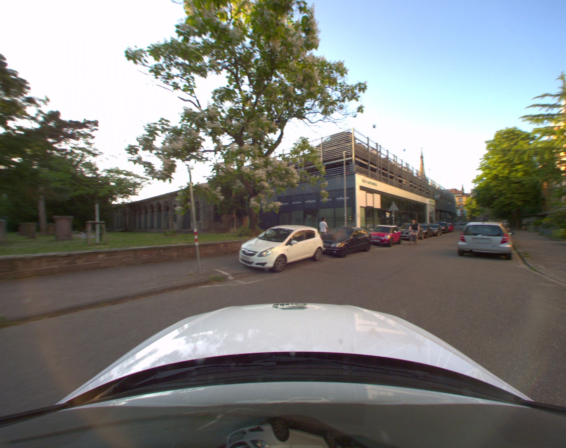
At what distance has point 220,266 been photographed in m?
7.50

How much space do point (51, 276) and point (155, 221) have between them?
104 feet

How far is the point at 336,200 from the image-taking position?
19.6 m

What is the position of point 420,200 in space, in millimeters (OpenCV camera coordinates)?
(21362, -3552, 33759)

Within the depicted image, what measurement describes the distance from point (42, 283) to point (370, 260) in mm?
10482

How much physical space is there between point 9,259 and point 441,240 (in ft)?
77.8

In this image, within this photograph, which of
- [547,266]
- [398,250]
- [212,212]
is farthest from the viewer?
[212,212]

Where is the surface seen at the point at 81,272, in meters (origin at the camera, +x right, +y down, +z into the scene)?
(-6.28, 1.50, 6.46)

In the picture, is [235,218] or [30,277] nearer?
[30,277]

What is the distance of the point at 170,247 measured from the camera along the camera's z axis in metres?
8.44

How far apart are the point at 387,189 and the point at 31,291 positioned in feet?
84.0

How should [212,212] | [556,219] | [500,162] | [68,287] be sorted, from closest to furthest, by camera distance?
[68,287]
[556,219]
[212,212]
[500,162]

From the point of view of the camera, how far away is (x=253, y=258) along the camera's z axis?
7.09 m

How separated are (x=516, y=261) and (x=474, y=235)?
1.63 metres

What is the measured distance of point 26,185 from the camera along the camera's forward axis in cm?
1800

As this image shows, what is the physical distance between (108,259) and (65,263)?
99 centimetres

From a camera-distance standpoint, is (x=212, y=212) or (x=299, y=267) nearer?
(x=299, y=267)

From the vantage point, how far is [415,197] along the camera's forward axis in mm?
31660

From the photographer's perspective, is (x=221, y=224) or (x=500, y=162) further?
(x=500, y=162)

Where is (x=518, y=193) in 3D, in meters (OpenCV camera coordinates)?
(35.99, -4.49, 32.91)

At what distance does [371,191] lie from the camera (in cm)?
2081

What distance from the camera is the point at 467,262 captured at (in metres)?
8.20

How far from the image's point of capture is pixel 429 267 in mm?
7366
